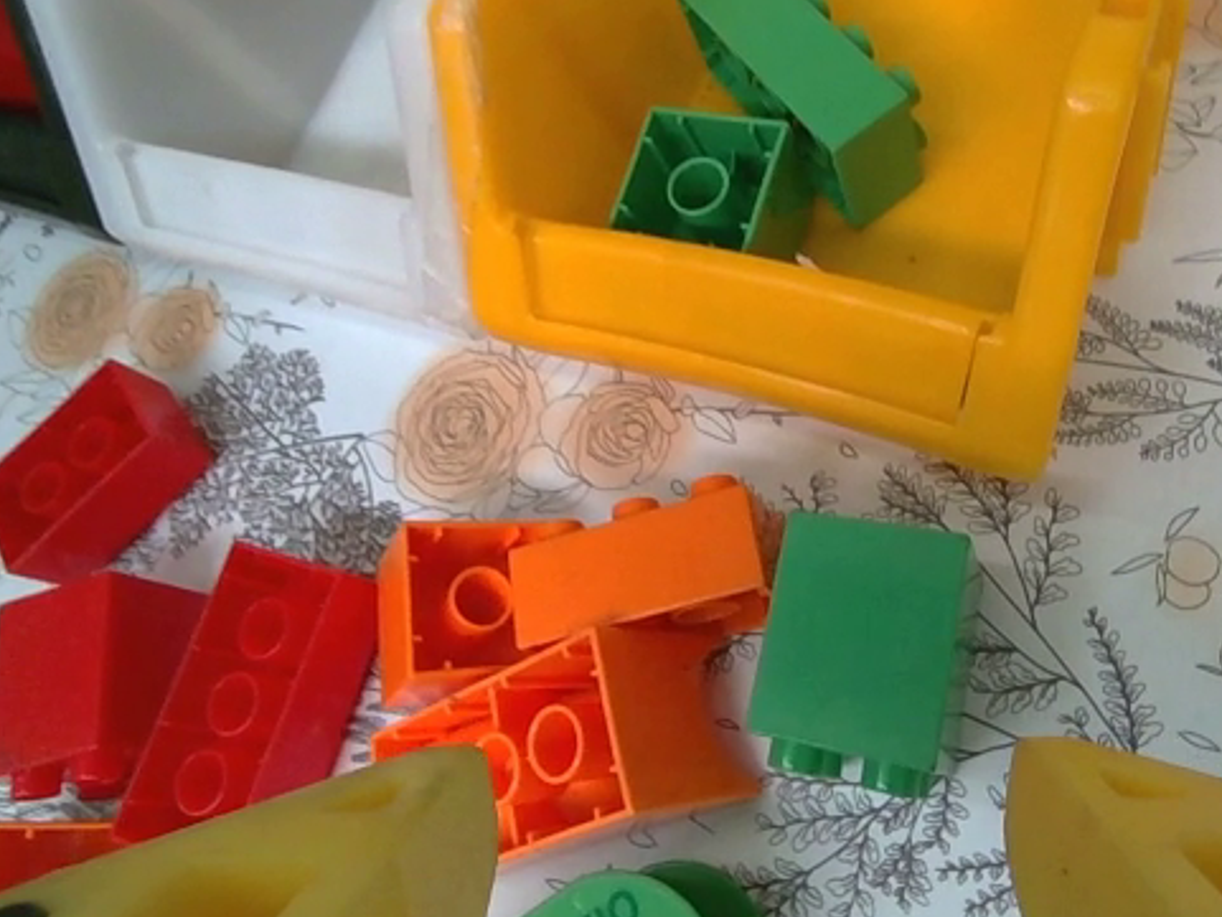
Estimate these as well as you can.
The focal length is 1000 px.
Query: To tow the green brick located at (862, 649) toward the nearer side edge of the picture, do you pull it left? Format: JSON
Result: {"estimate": "no"}
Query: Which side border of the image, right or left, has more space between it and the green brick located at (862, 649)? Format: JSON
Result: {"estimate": "left"}
